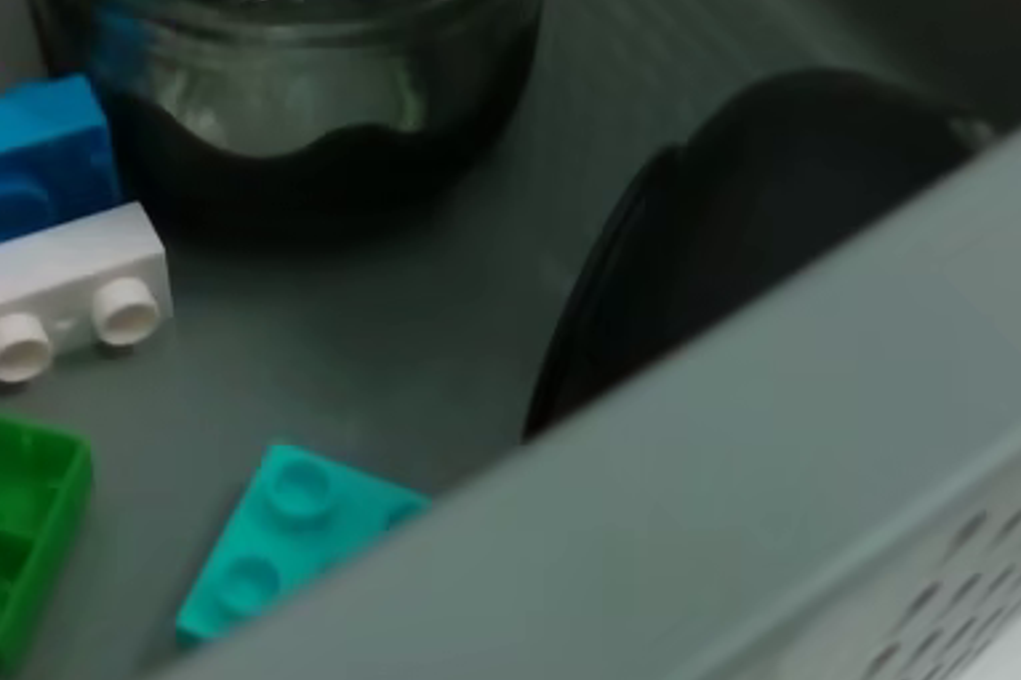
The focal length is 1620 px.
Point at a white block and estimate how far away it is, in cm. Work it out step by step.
Location: (27, 300)
Edge pixels: (34, 235), (71, 350)
Span in pixels = sqrt((71 - 34)**2 + (350 - 235)**2) = 121 px
Physical span ~ 1.7 cm
Depth = focal length * physical span / span in pixels = 1620 * 1.7 / 121 = 22.8 cm
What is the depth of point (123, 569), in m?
0.22
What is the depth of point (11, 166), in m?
0.22
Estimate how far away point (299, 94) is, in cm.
21.7
